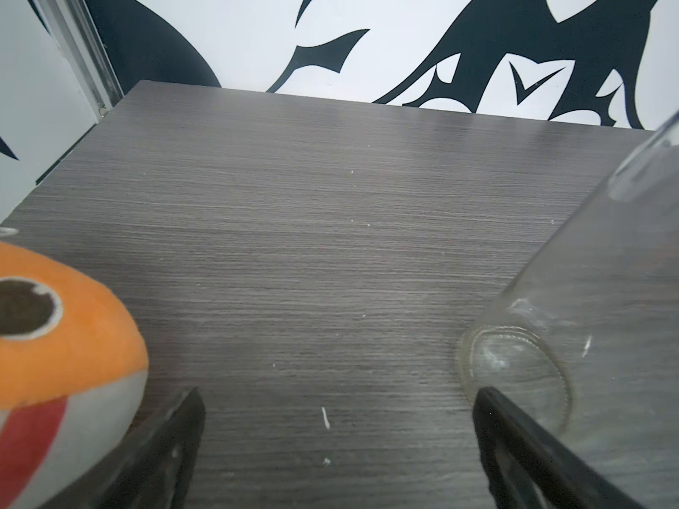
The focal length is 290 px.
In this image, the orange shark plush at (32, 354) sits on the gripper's left.
